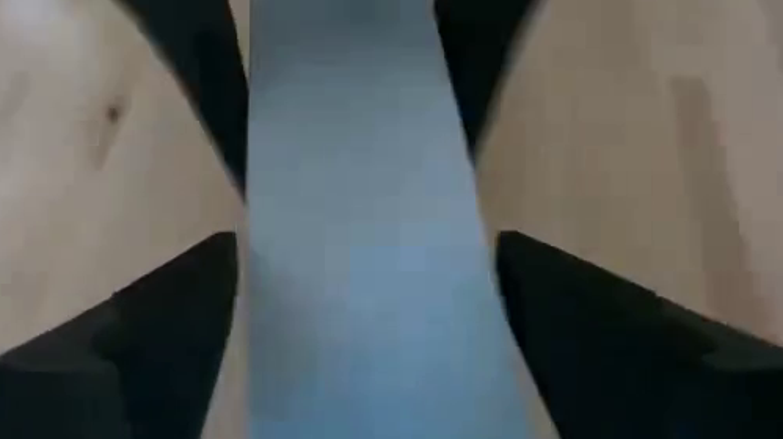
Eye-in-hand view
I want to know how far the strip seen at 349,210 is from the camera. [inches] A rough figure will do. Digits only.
4
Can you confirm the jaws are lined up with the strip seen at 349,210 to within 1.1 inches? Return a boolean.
true
